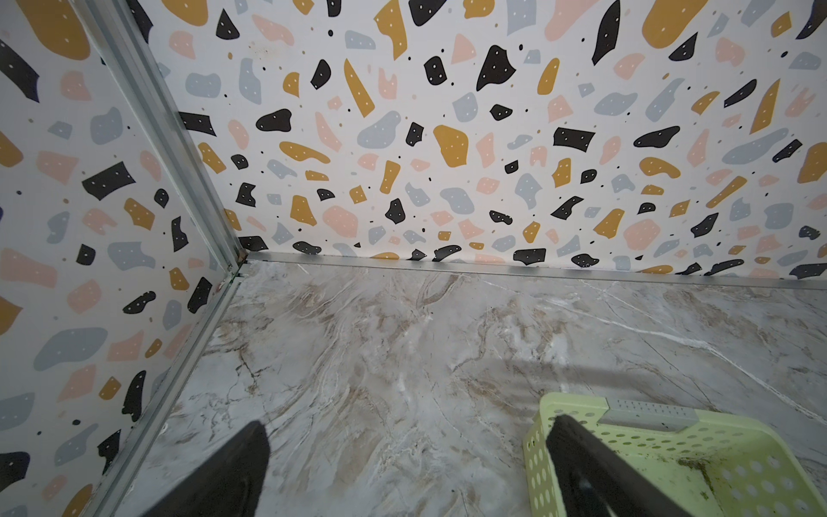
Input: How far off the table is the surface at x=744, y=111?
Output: 237 mm.
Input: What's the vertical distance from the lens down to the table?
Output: 351 mm.
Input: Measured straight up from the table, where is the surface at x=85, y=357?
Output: 60 mm.
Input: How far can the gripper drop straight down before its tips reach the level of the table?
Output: 248 mm.
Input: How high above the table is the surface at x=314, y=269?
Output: 0 mm.
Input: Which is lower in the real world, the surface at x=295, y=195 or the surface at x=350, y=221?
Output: The surface at x=350, y=221.
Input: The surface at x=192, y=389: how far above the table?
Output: 0 mm.
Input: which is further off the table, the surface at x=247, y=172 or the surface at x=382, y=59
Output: The surface at x=382, y=59.
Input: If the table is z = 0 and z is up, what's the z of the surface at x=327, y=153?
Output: 165 mm.
